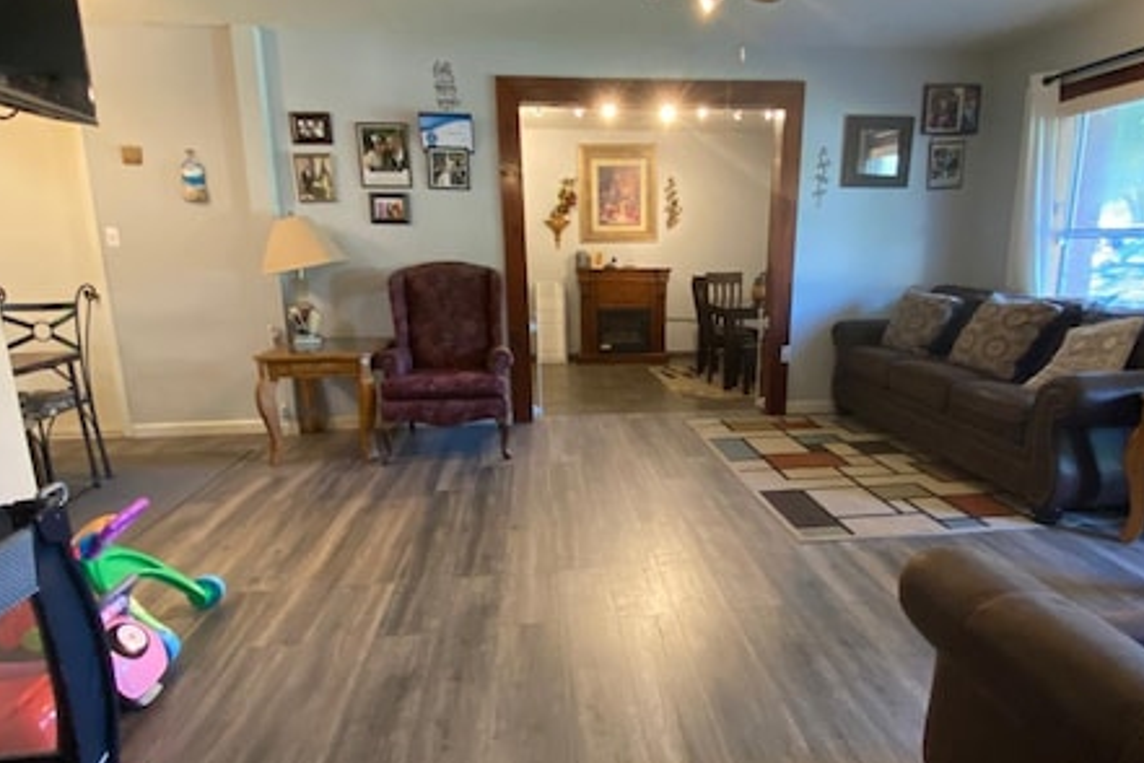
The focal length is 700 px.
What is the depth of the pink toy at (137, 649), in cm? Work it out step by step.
Endpoints: (123, 589), (148, 707)
Real size ≈ 30.2 cm
Apparent size = sqrt((148 - 123)^2 + (707 - 589)^2) = 121 px
Depth = focal length * real size / apparent size = 700 * 30.2 / 121 = 174.7 cm
